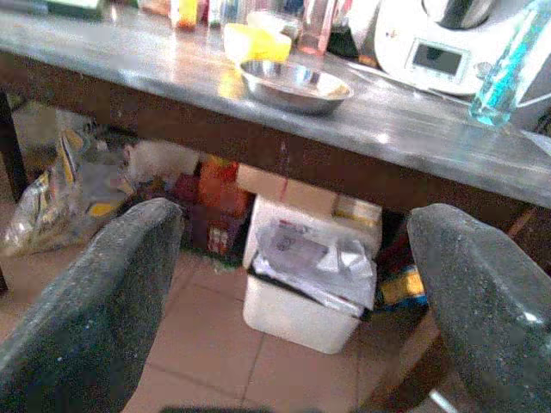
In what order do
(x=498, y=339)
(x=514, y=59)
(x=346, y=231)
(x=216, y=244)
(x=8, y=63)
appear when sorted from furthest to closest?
(x=216, y=244) > (x=346, y=231) > (x=514, y=59) > (x=8, y=63) > (x=498, y=339)

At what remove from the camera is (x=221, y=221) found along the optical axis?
113.1 cm

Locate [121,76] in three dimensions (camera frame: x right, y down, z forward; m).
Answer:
(-0.197, -0.157, 0.441)

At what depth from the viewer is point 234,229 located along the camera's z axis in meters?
1.137

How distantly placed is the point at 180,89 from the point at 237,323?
76.7 cm

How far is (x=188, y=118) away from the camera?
0.480 m

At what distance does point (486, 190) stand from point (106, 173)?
101.9 cm

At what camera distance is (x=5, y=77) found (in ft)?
1.697

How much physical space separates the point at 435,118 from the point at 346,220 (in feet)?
1.628

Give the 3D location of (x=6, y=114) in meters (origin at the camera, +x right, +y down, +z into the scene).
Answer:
(-0.806, -0.254, 1.037)

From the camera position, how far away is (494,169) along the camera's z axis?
424 mm

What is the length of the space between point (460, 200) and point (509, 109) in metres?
0.301

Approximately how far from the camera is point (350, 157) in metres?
0.454

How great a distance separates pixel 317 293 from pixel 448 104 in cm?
51.2

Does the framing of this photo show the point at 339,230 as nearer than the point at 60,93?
No

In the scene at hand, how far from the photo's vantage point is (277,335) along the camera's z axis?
1.005 meters

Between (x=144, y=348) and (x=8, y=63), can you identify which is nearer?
(x=144, y=348)

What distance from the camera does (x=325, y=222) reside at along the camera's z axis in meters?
1.011

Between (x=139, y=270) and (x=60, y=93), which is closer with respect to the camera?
(x=139, y=270)

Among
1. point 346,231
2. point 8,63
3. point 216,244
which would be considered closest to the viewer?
point 8,63

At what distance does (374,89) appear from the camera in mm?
675

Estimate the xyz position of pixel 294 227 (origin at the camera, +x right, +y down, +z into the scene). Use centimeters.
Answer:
(5.1, 7.9, 101.9)

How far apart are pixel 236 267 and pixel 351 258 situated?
446mm
